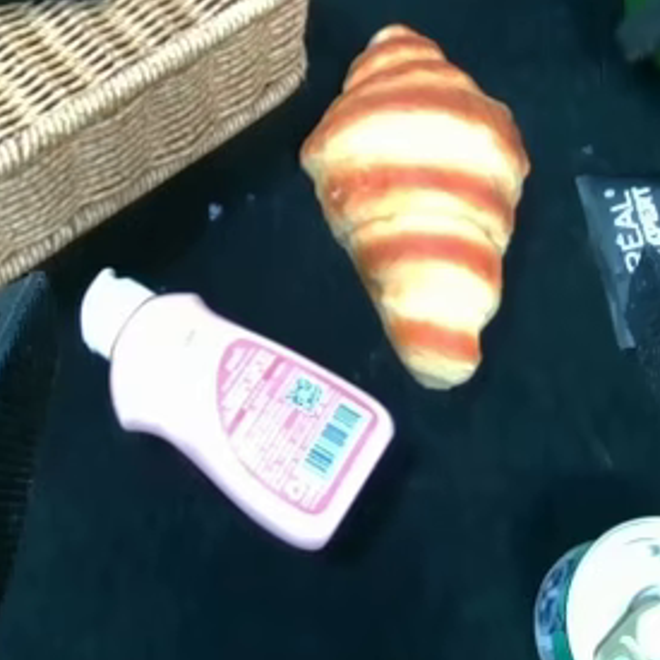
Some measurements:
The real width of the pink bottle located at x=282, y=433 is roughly 5 cm.
